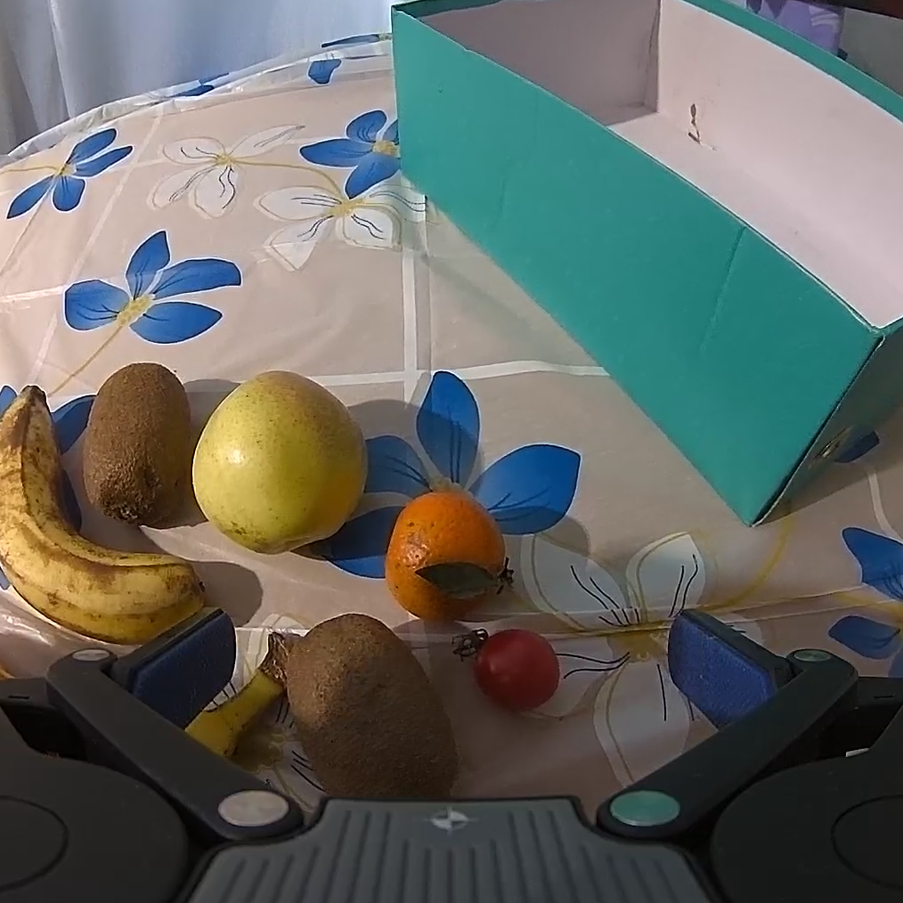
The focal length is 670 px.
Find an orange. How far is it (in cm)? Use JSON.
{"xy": [443, 524], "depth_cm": 20.3}
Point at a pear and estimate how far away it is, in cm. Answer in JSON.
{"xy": [280, 456], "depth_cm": 20.5}
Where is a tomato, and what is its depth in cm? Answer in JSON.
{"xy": [518, 670], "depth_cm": 19.9}
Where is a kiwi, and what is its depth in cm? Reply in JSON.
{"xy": [375, 729], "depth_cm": 17.7}
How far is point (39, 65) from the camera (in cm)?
43.5
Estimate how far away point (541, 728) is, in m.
0.205
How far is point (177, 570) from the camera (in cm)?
21.5
